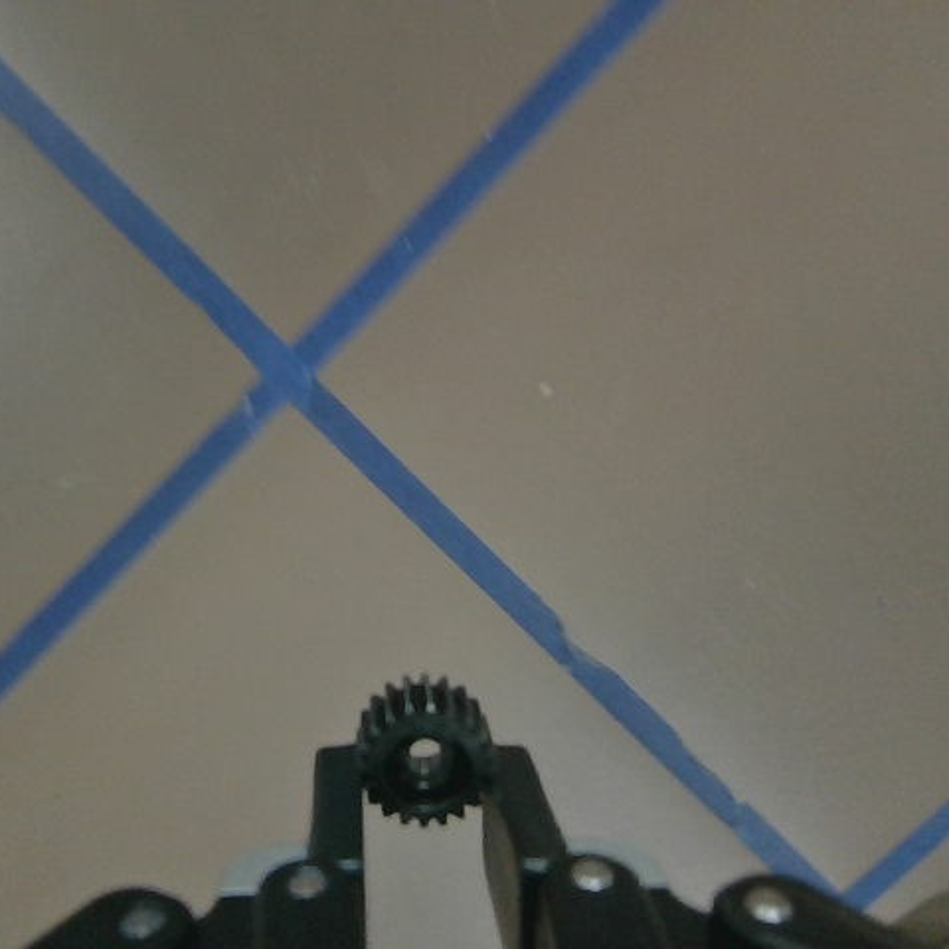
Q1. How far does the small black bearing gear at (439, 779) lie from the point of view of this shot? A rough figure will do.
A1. ~148mm

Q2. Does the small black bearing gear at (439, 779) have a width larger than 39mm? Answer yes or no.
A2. no

